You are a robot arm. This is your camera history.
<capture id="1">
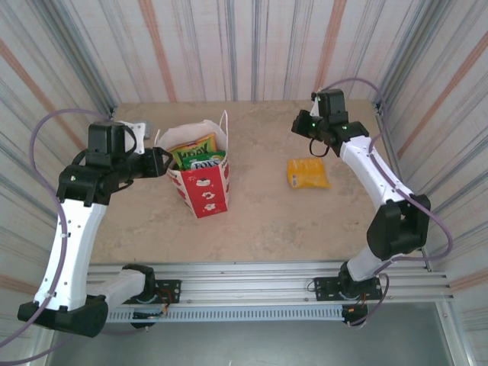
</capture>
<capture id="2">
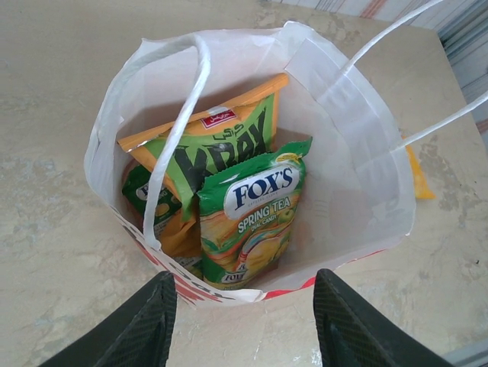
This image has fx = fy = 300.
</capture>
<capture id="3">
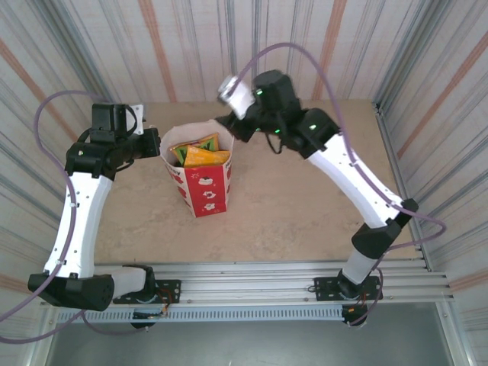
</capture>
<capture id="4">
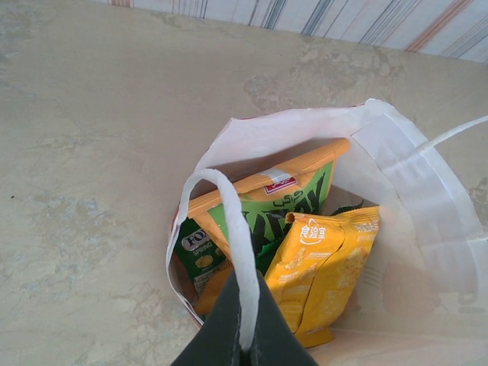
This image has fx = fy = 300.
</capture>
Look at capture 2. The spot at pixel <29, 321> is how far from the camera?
32.1 centimeters.

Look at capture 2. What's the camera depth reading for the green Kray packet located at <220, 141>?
24.2 centimeters.

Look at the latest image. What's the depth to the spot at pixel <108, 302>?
35.3 centimeters.

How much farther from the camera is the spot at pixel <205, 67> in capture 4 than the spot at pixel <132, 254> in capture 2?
13.0 centimeters.

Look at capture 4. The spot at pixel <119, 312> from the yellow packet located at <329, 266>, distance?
26.0 centimeters.

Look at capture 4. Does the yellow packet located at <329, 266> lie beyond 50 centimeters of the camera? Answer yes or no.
No.

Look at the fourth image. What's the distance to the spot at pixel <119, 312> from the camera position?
35.2 centimeters.

